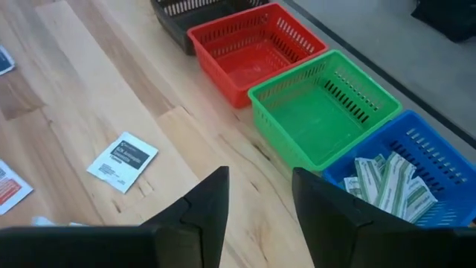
Input: Determine the axial distance between the fingertips and the blue bin at pixel (405, 136).
(1) 11.1 cm
(2) 4.3 cm
(3) 17.9 cm
(4) 6.9 cm
Output: 3
Input: Determine the axial distance between the fingertips and the green bin at pixel (323, 105).
(1) 14.3 cm
(2) 23.6 cm
Output: 2
Input: Determine the axial distance between the fingertips and the black bin at pixel (182, 14).
(1) 33.6 cm
(2) 60.7 cm
(3) 109.9 cm
(4) 198.9 cm
Output: 1
Input: Exercise: find the lateral displacement from the fingertips to the blue bin at pixel (405, 136).
(1) 19.4 cm to the left
(2) 19.4 cm to the right
Output: 2
Input: With depth held fixed, what translation aligns the gripper with the black bin at pixel (182, 14)?
(1) 10.2 cm to the left / 10.1 cm up
(2) 10.2 cm to the right / 10.1 cm down
(3) 10.2 cm to the left / 10.1 cm down
(4) 10.2 cm to the right / 10.1 cm up
Output: 1
Input: distance left right from fingers to the green bin at pixel (323, 105)?
(1) 10.7 cm to the right
(2) 10.7 cm to the left
Output: 1
